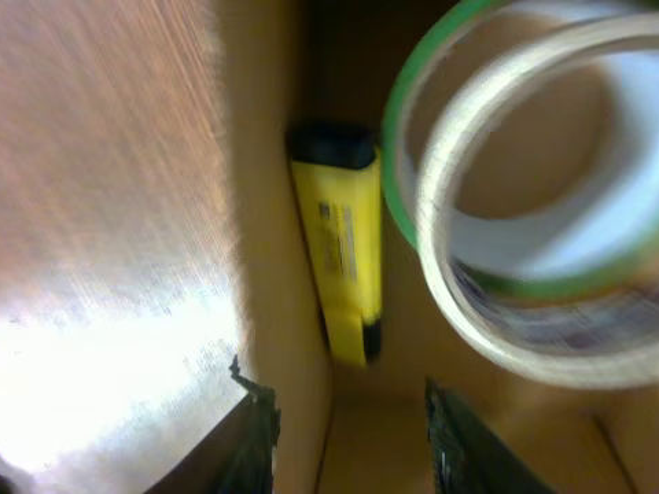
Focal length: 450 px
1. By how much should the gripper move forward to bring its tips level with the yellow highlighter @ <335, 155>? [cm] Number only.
6.6
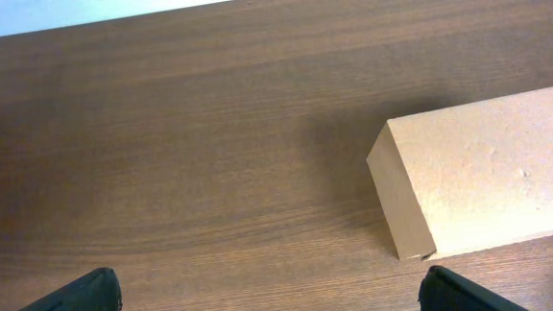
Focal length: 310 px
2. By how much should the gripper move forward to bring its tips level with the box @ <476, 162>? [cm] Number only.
19.5
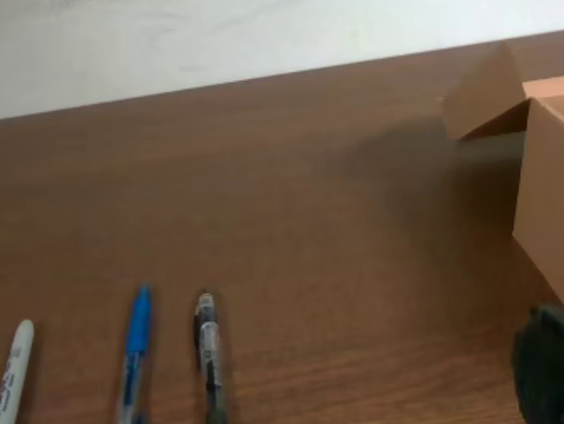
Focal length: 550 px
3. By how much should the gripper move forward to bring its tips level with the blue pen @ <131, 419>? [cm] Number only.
11.0
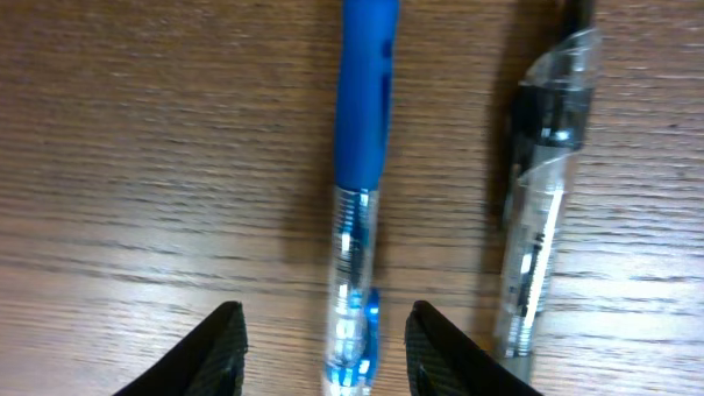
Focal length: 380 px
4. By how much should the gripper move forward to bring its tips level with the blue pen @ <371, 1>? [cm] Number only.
1.0
